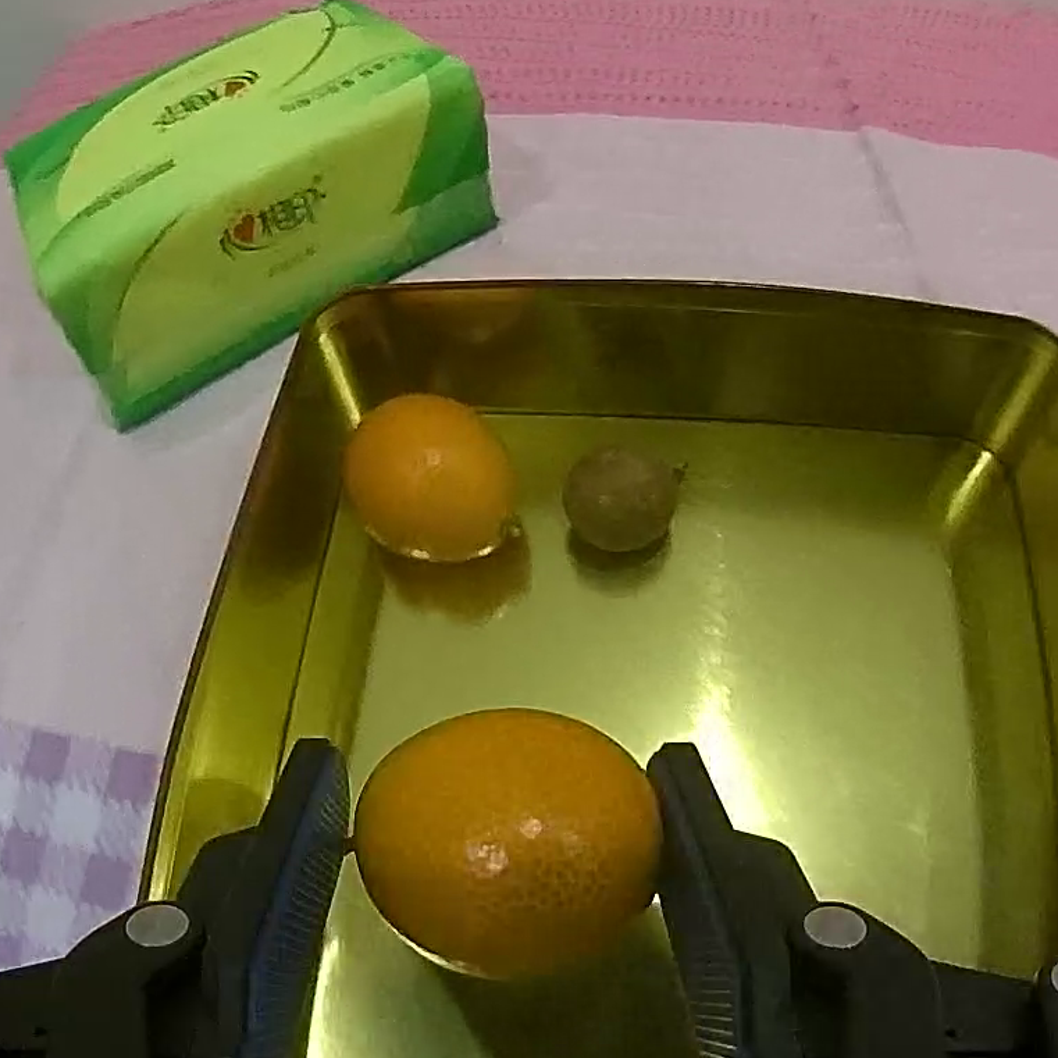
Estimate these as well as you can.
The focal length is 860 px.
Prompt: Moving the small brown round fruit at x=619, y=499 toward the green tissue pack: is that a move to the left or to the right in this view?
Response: left

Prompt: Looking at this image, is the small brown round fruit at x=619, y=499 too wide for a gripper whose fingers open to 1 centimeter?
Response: yes

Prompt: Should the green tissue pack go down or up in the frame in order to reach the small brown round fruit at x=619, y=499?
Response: down

